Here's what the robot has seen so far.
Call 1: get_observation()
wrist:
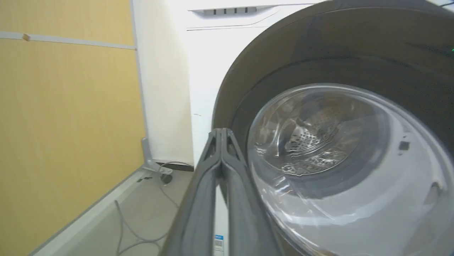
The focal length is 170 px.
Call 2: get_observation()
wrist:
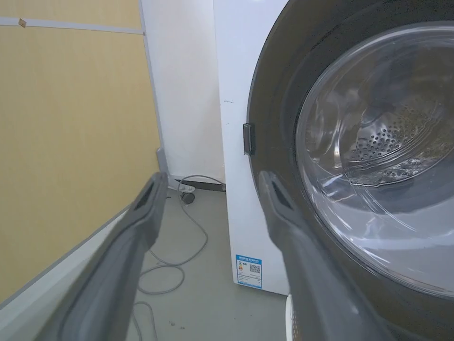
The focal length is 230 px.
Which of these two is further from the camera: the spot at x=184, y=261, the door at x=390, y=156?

The spot at x=184, y=261

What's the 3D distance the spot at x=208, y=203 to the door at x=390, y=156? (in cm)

81.3 centimetres

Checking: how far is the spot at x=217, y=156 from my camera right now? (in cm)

111.7 centimetres

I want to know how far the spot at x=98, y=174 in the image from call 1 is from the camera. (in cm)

79.2 centimetres

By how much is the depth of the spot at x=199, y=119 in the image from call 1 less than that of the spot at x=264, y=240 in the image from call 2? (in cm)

12.8 centimetres

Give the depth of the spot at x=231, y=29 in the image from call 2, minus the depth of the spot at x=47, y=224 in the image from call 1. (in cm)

-20.3 centimetres

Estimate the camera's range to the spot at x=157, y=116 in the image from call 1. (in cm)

106.3 centimetres

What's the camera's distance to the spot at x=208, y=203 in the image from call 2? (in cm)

112.2 centimetres

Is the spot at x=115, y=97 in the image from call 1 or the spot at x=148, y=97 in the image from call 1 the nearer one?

The spot at x=115, y=97 in the image from call 1

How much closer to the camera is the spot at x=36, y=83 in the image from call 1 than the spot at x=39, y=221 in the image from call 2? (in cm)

13.6 centimetres

